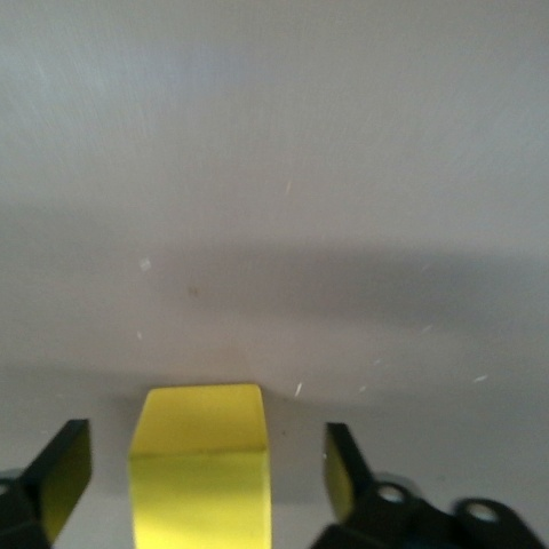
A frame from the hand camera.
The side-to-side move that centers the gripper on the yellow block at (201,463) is 0.2 cm left.
